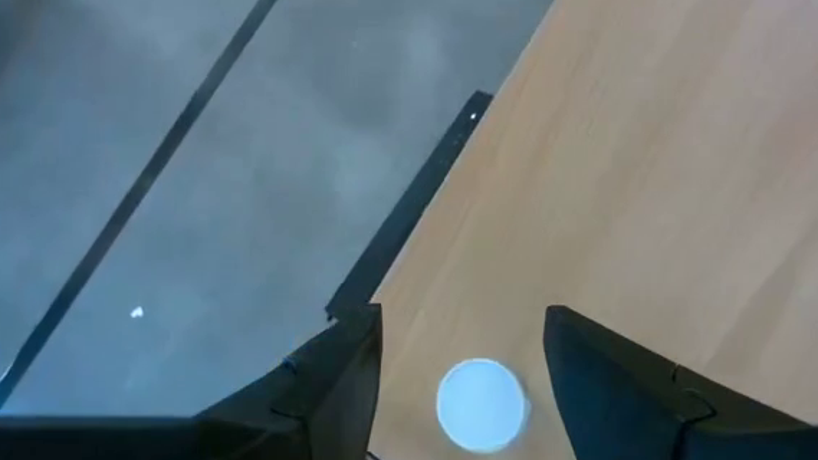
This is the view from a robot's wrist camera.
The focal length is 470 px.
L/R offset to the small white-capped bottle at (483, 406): right: 5 mm
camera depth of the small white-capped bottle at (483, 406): 135 mm
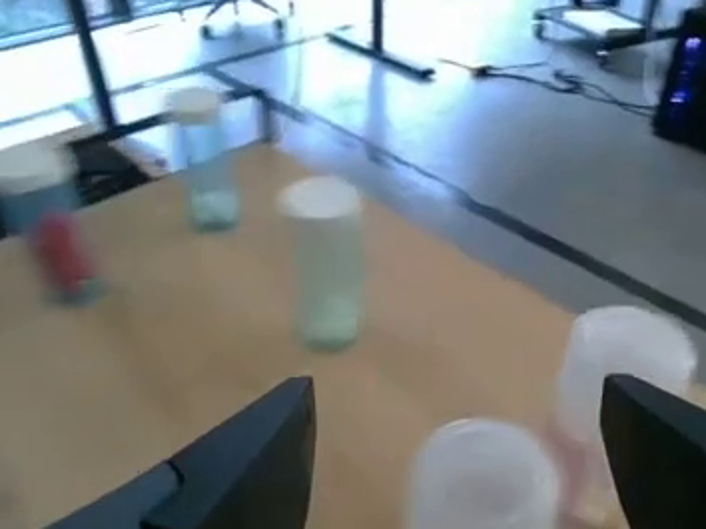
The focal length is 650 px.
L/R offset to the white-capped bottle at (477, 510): right: 3 mm
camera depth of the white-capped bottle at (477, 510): 134 mm
